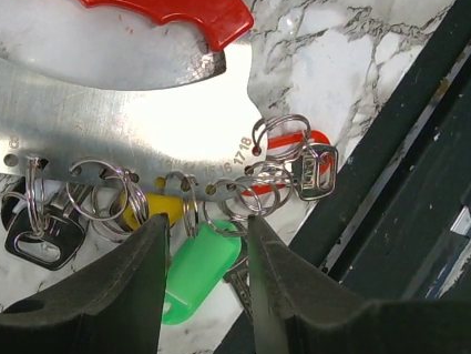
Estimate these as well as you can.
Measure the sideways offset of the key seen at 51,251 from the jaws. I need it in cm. Laterally, the key seen at 51,251 lies away from the gripper tips by 5.6 centimeters left.
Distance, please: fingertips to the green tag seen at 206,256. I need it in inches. The gap between the jaw tips and the green tag seen at 206,256 is about 1.2 inches.
